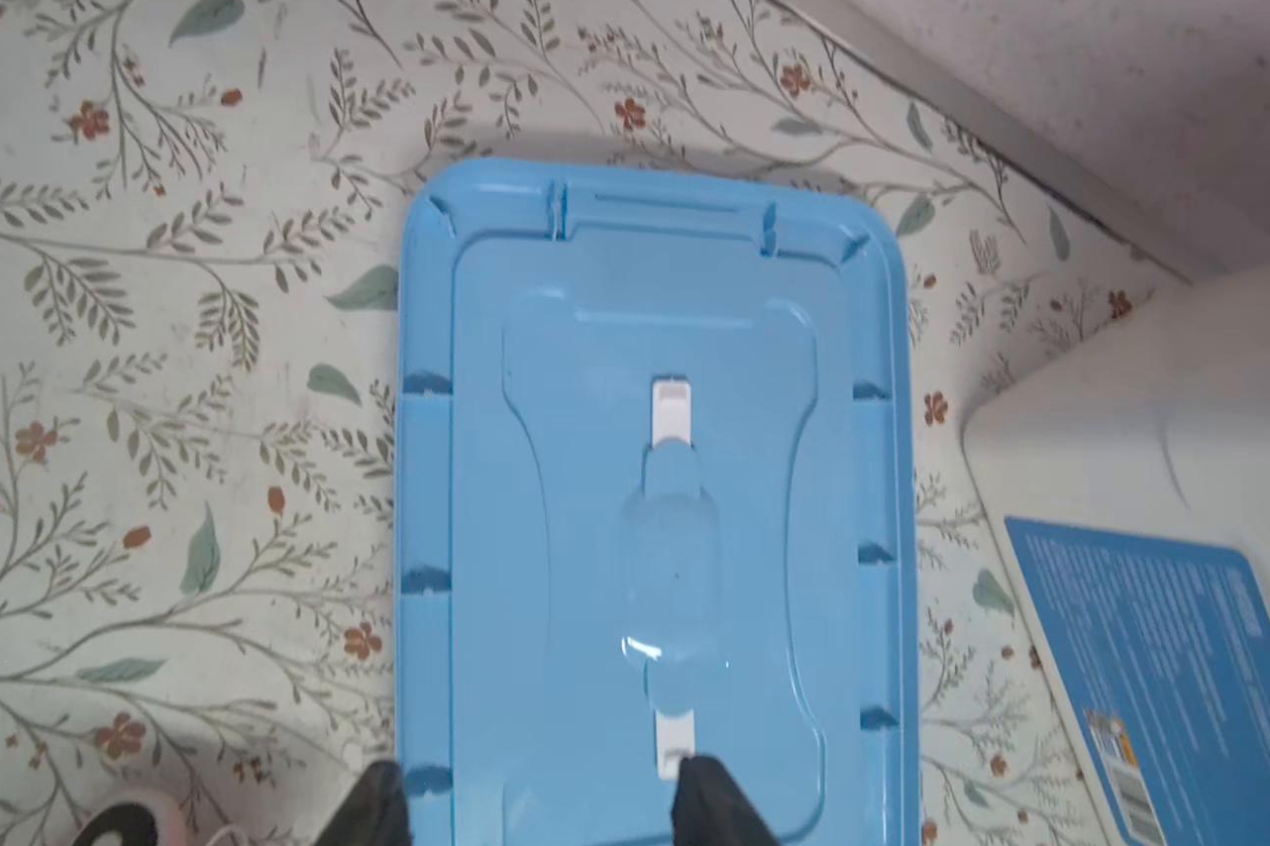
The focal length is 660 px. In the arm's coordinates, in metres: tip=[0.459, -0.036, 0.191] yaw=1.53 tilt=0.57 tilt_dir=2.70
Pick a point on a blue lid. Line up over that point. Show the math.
Blue lid: at (654, 549)
Where the gripper would land: (434, 574)
Gap right in the picture ~ 0.097 m
Gap up in the picture ~ 0.006 m
Picture right, in the arm's axes = (cos(yaw), sin(yaw)) = (cos(1.53), sin(1.53)) = (0.041, 0.999)
Picture up, in the arm's axes = (-sin(yaw), cos(yaw)) = (-0.999, 0.041)
Move = gap right * picture right + gap up * picture up = 0.097 * (0.041, 0.999) + 0.006 * (-0.999, 0.041) = (-0.002, 0.097) m
Target = tip + move = (0.459, -0.036) + (-0.002, 0.097) = (0.457, 0.061) m
Length of the move = sqrt((-0.002)**2 + 0.097**2) = 0.097 m
Lined up already (within 0.02 m)? 0.097 >= 0.02, so no
